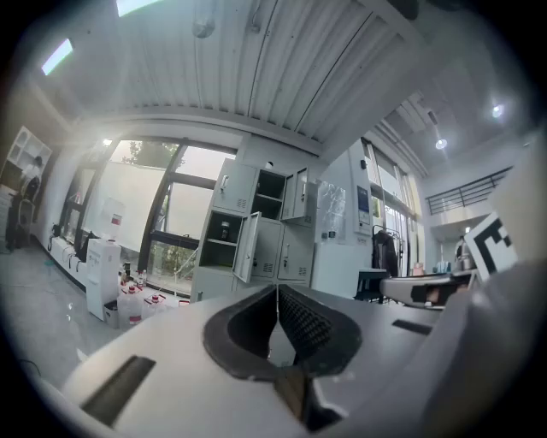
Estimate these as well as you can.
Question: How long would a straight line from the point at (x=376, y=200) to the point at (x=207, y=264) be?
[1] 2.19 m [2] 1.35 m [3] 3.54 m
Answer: [3] 3.54 m

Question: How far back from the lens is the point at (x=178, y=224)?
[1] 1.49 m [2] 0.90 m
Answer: [1] 1.49 m

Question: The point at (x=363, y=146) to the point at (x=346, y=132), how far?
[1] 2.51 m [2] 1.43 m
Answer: [1] 2.51 m

